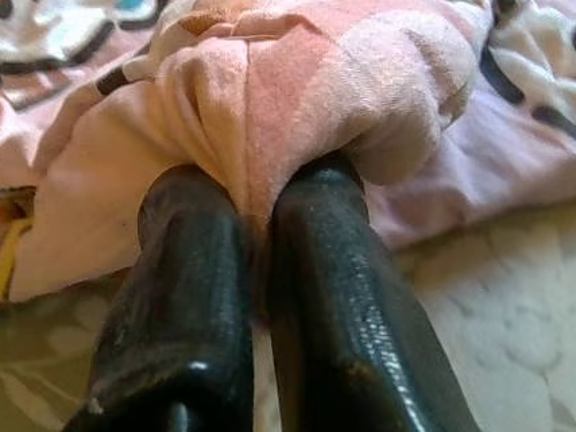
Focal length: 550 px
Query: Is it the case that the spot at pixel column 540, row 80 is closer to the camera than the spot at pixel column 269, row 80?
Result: nope
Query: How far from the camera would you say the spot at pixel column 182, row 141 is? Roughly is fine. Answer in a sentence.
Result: The photo places the spot at pixel column 182, row 141 at a depth of 9 cm.
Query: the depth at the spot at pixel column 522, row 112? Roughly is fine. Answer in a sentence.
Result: From where the picture was taken, the spot at pixel column 522, row 112 is about 32 cm away.
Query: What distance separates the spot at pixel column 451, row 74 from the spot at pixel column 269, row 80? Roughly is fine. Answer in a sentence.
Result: Taking depth into account, the spot at pixel column 451, row 74 and the spot at pixel column 269, row 80 are 4 cm apart.
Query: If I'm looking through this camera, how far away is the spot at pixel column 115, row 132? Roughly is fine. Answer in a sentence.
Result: From the lens, the spot at pixel column 115, row 132 is about 12 cm away.
